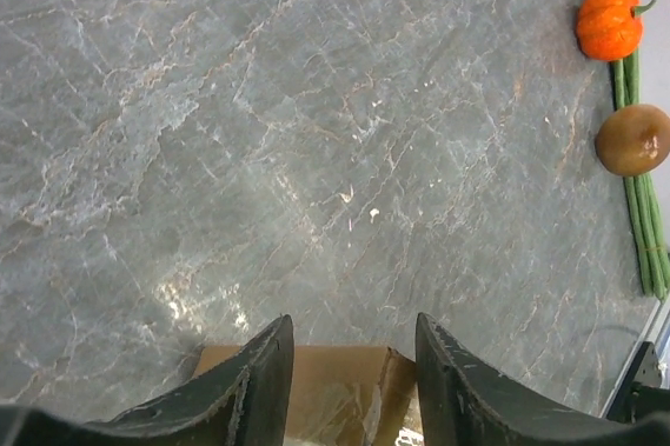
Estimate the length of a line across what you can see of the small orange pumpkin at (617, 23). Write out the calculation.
Actual size ≈ 7.2 cm
Edges: (580, 10), (642, 33)
Size in the image = √((642 - 580)² + (33 - 10)²) = 66 px
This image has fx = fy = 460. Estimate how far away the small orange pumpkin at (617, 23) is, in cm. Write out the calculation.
Distance from the camera = focal length × actual size / size in the image = 460 × 7.2 / 66 = 50.2 cm
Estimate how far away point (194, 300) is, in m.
0.23
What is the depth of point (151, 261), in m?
0.22
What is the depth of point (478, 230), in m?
0.39
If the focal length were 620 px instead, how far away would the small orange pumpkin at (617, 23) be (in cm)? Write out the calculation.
Distance from the camera = focal length × actual size / size in the image = 620 × 7.2 / 66 = 67.6 cm
